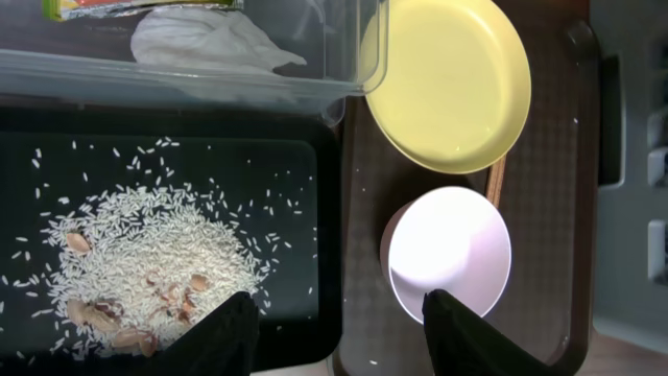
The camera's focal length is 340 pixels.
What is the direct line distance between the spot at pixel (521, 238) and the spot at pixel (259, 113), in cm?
about 30.0 cm
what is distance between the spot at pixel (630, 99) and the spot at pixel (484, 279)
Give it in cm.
about 26.0 cm
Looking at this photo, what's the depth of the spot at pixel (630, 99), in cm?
about 36.3 cm
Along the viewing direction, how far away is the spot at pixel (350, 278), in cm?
about 30.8 cm
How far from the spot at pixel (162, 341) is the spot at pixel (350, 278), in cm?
about 15.9 cm
